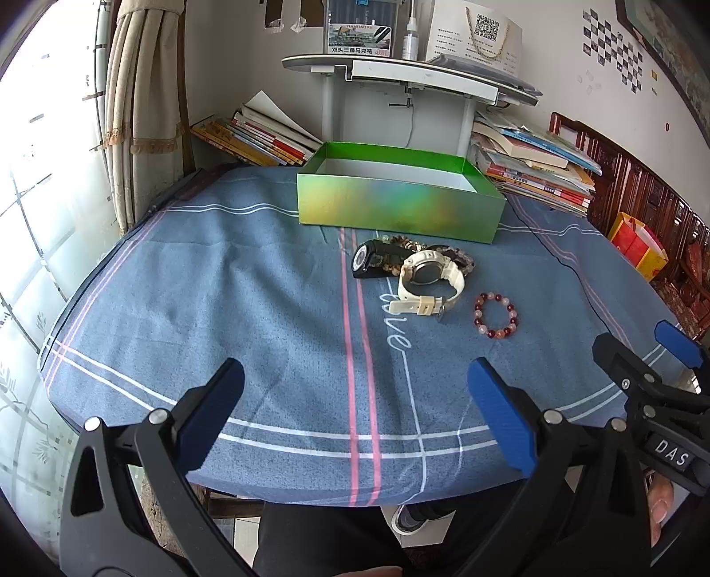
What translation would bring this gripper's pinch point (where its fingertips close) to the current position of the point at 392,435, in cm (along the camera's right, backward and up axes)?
(2.6, -3.1, -6.8)

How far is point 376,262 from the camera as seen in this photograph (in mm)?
278

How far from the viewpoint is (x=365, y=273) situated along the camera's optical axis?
280mm

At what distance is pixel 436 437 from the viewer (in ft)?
0.53

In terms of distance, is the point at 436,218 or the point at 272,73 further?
the point at 272,73

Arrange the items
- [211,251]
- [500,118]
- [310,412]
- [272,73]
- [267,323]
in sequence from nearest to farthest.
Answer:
[310,412] → [267,323] → [211,251] → [500,118] → [272,73]

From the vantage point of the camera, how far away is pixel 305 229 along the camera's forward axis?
354mm

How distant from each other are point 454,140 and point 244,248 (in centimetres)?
62.8

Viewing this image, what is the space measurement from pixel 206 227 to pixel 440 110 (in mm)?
627

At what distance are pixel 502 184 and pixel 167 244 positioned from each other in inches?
25.22

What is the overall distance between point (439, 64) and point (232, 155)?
0.47 meters

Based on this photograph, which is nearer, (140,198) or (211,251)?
(211,251)

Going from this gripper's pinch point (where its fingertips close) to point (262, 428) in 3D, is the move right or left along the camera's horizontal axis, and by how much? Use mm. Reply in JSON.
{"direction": "left", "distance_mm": 62}

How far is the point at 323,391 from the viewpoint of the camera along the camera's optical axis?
18.5 cm

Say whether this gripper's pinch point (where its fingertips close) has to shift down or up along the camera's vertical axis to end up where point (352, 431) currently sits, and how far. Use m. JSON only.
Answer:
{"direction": "down", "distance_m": 0.065}

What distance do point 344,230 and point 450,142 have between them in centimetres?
50.9

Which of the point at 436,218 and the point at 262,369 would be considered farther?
the point at 436,218

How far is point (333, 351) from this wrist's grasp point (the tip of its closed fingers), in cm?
8.5

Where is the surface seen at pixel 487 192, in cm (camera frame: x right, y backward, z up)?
(20.2, -36.4, 13.5)

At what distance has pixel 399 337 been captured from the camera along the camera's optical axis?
22.7 cm

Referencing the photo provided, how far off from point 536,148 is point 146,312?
0.69 metres

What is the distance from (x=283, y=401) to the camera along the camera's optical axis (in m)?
0.18

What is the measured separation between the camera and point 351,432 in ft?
0.53

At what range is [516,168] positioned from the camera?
463mm

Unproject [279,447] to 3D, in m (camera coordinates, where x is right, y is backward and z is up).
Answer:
(-0.049, -0.150, -0.108)

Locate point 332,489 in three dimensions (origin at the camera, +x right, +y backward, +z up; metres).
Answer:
(-0.014, -0.133, -0.129)

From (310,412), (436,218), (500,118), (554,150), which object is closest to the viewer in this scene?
(310,412)
